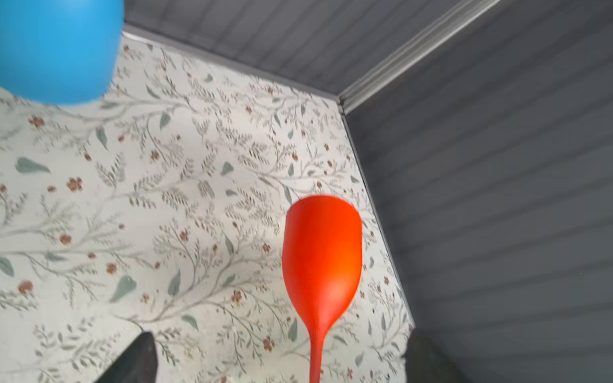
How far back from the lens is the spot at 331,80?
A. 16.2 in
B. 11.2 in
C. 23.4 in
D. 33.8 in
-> D.
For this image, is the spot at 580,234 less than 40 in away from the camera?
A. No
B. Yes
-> B.
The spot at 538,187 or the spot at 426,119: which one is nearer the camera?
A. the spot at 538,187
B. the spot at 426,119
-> A.
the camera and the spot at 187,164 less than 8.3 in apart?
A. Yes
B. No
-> B.
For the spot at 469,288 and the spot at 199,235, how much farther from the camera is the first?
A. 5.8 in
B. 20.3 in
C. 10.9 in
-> C.
